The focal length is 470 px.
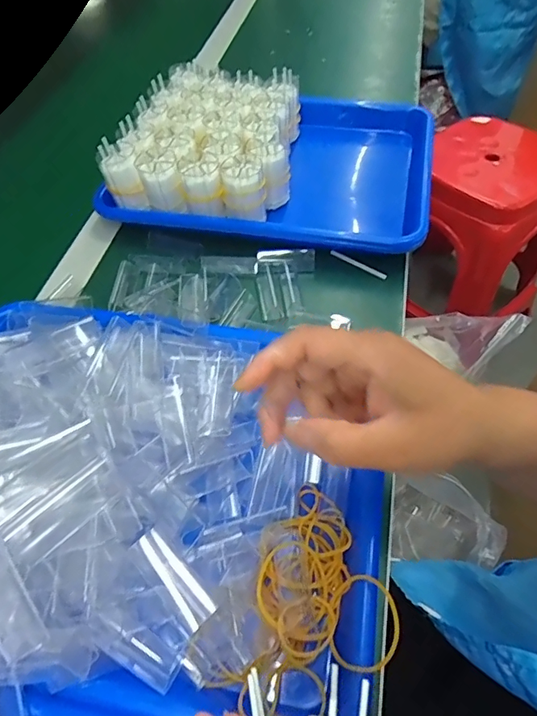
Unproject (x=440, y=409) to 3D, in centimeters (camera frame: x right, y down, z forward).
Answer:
(8.0, 2.4, 21.8)

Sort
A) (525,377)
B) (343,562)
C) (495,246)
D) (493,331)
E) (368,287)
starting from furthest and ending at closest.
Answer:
(525,377)
(495,246)
(493,331)
(368,287)
(343,562)

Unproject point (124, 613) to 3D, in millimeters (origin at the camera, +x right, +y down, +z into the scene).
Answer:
(-74, 132, 241)

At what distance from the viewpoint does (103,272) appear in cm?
46.4

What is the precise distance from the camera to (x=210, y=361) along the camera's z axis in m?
0.328

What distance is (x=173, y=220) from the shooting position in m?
0.460

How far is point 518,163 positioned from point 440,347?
1.334 ft

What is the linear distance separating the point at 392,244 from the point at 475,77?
4.552ft

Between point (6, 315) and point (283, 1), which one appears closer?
point (6, 315)

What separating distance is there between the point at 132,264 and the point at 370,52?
96.5 cm

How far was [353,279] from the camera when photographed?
44.7 centimetres

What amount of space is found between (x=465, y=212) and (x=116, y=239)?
0.741 meters

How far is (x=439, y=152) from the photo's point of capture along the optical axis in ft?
3.513

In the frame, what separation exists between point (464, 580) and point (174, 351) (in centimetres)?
32.3

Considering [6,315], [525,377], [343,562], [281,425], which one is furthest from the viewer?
[525,377]

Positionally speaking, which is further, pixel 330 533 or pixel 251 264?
pixel 251 264

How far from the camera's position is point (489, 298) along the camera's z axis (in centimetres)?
105.8

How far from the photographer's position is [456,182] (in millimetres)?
981

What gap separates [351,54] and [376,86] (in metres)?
0.097

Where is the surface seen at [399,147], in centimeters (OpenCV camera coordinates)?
(15.9, -25.6, 56.8)

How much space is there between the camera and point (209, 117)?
0.480m

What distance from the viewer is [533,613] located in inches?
12.22
